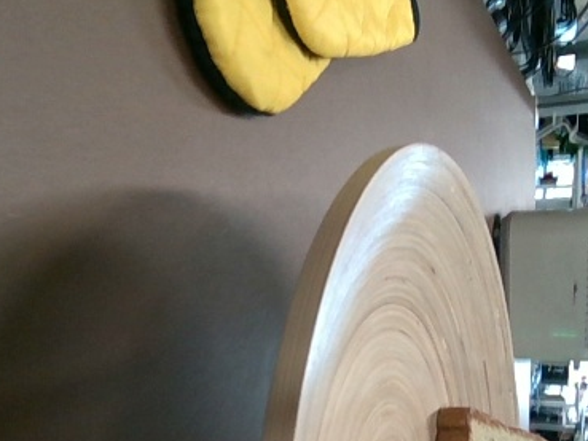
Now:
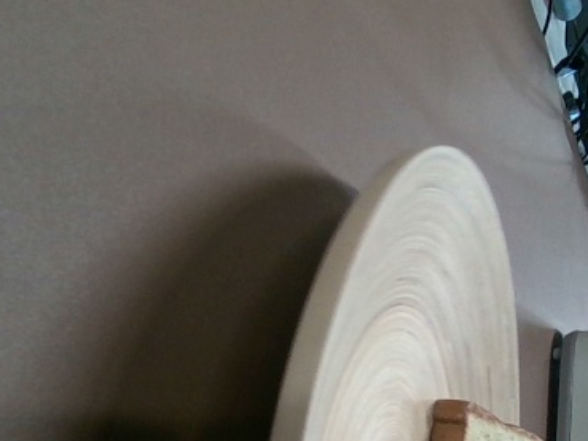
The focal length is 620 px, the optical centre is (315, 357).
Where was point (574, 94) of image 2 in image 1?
[502, 5]
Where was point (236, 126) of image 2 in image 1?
hidden
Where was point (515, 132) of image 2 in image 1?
[463, 96]
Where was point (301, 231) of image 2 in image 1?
hidden
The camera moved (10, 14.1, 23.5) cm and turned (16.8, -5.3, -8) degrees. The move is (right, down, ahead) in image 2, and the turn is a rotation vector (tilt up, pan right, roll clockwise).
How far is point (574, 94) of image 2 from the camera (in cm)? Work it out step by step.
Same point in image 1: (502, 5)
Lens distortion: small
Corrected for the turn = (502, 5) rotated by (-16.8, 5.3, 8) degrees = (575, 238)
Disparity in y = 238 - 94 = 144 px
Pixels from centre = 238 - 357 = -119 px
Depth = (focal length * move down - pixels from centre * move ahead) / disparity = (620 * 14.1 - (-119) * 23.5) / 144 = (8742 - (-2796.5)) / 144 = 11538.5 / 144 = 80.1 cm
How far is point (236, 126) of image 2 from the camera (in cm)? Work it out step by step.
Same point in image 1: hidden, so can't triangulate
Depth by eye ≈ 20.4 cm
